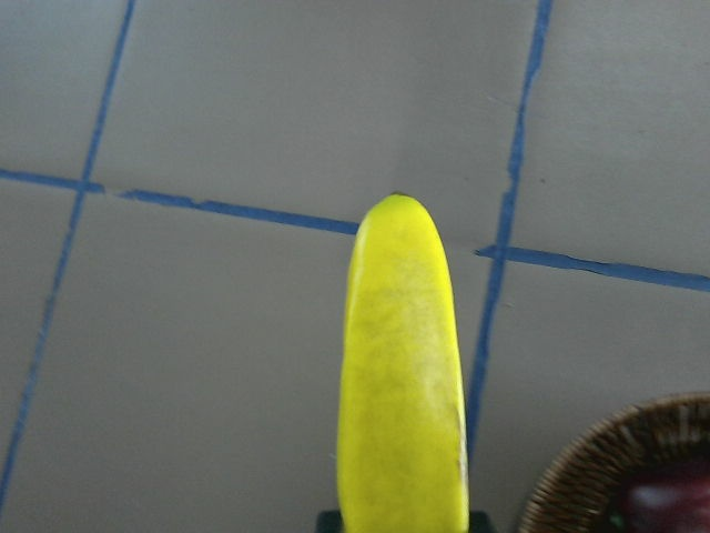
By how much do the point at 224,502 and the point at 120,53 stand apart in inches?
17.19

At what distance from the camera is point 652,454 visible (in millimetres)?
307

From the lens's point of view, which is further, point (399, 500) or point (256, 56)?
point (256, 56)

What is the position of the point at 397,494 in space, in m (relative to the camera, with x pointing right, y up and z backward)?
(0.010, -0.056, -0.125)

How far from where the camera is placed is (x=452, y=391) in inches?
5.31

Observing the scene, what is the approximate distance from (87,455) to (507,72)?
479 millimetres

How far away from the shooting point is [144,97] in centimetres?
49.8

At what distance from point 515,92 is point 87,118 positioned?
0.410 metres

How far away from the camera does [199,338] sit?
1.436 feet

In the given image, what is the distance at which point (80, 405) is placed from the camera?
46.0 centimetres

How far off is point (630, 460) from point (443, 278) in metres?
0.239

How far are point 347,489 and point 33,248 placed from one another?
19.44 inches

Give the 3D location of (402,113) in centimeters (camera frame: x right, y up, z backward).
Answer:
(3.7, 12.4, -42.0)

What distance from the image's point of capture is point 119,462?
0.439 meters

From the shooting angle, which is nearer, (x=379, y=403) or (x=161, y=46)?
(x=379, y=403)

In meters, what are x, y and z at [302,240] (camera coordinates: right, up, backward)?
(-0.045, 0.020, -0.426)

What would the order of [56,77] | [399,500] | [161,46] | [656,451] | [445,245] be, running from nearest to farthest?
1. [399,500]
2. [656,451]
3. [445,245]
4. [161,46]
5. [56,77]

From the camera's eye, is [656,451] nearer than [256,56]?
Yes

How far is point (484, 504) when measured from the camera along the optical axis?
1.160 ft

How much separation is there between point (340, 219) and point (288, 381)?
137 mm

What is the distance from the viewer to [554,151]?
38.1cm

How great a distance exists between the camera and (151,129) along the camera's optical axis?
1.604ft

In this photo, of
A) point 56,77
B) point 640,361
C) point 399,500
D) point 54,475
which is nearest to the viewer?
point 399,500
